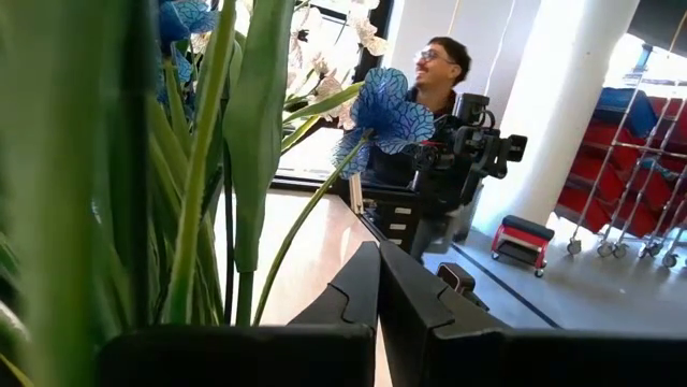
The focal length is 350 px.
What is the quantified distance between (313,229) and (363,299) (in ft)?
1.874

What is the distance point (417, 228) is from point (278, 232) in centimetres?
50.4

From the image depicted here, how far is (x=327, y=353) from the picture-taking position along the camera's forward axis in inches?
1.37

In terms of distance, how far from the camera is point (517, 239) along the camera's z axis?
3232 millimetres

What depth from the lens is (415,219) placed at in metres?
0.972

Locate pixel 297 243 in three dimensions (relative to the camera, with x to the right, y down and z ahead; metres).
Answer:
(-0.080, 0.076, 0.569)

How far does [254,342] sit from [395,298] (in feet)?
0.167

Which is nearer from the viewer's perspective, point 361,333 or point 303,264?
point 361,333

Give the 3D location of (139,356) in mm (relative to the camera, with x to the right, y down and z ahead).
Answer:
(-21, 16, 35)

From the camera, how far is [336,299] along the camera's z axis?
0.220ft

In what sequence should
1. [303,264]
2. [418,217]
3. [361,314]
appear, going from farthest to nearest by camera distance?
[418,217]
[303,264]
[361,314]

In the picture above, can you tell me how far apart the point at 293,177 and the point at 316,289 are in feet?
1.471

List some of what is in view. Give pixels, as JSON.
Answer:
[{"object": "person", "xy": [440, 65]}]

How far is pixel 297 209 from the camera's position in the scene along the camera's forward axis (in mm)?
711

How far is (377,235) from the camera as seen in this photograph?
26.37 inches

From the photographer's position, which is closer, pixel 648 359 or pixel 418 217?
pixel 648 359

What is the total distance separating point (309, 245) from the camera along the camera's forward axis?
569 mm

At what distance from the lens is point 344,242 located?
0.605 m
